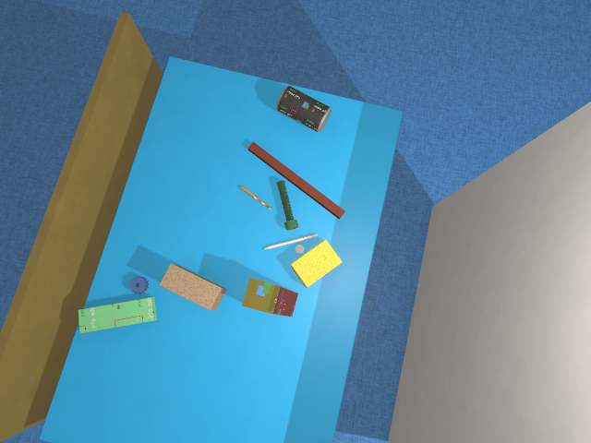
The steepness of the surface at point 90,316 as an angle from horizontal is 0°.
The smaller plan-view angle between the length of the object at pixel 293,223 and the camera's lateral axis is 76°.
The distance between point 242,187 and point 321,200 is 194 millimeters.
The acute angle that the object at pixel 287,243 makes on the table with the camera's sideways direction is 15°.
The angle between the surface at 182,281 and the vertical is 90°.
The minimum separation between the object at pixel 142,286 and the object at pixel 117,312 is 13 millimeters.
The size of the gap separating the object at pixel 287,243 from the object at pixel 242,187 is 84 millimeters.
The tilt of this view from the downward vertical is 11°.
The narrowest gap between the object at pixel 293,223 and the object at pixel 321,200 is 10 millimeters.
